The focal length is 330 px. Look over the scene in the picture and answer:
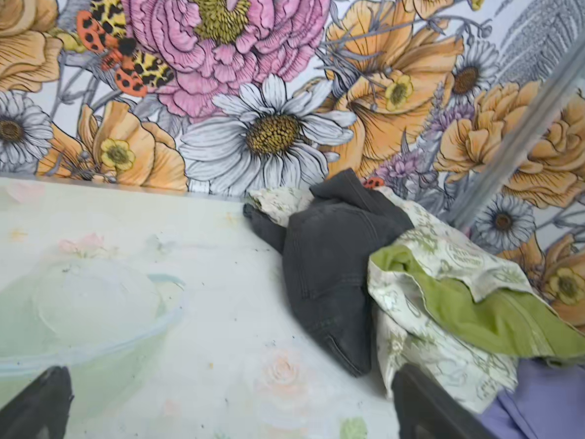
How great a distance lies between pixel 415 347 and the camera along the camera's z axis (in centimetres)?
43.8

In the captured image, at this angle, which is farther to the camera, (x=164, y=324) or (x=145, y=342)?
(x=164, y=324)

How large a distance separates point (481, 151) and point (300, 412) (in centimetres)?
72.1

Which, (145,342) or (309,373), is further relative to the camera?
(309,373)

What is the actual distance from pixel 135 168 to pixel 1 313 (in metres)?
0.315

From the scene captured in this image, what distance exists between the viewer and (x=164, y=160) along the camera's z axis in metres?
0.582

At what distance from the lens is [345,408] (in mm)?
408

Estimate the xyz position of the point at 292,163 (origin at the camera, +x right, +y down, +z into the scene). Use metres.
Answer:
(-0.007, -0.109, 0.685)

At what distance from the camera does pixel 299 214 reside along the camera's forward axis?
0.519 metres

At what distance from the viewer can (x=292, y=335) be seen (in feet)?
1.491

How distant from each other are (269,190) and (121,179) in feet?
0.947

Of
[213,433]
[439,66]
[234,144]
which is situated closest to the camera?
[213,433]

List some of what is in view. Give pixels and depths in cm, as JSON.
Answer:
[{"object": "cloth", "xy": [561, 409], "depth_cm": 48.3}]

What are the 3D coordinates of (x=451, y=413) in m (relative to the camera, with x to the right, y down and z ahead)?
(0.034, 0.040, 0.085)

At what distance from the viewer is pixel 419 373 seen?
0.324ft

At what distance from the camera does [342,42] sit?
0.575 m

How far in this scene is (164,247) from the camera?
0.480m

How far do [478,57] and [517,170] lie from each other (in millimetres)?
293
